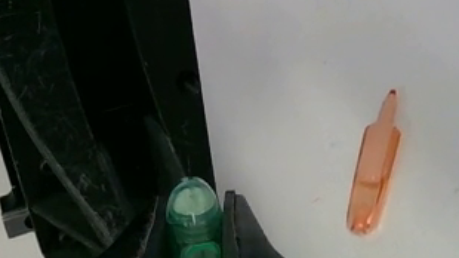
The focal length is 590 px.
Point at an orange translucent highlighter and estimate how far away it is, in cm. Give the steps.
Location: (382, 135)
Endpoints: (359, 235), (392, 90)
Size in pixels = √((392 − 359)² + (235 − 90)²) = 149 px
True size ≈ 11.7 cm
Depth = focal length × true size / size in pixels = 590 × 11.7 / 149 = 46.3 cm
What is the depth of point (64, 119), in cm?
16.9
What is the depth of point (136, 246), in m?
0.11
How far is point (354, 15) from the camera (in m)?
0.52
